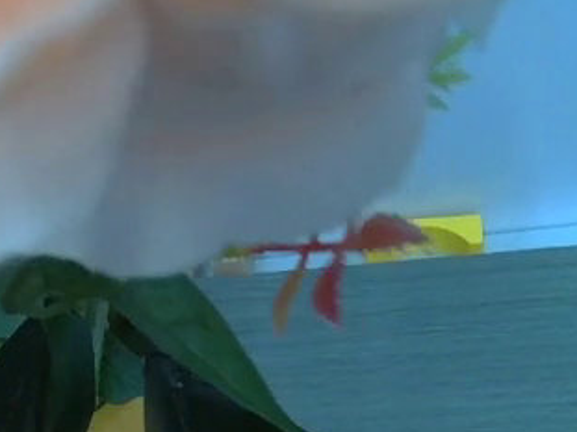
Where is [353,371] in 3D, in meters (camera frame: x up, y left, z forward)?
(-0.096, -0.037, 0.507)

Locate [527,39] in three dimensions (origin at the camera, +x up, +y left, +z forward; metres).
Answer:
(0.096, -0.126, 0.481)

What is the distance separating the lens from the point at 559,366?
1.606 ft

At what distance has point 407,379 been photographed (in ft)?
1.632

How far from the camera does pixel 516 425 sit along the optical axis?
467 mm

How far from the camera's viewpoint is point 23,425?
100 millimetres

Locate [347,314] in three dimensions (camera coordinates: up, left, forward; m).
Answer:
(-0.064, -0.036, 0.539)

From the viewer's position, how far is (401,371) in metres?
0.502

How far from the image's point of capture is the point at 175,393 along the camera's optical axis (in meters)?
0.105

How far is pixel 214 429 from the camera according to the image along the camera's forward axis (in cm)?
9.3

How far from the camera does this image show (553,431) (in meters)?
0.462

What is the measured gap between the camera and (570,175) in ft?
1.801
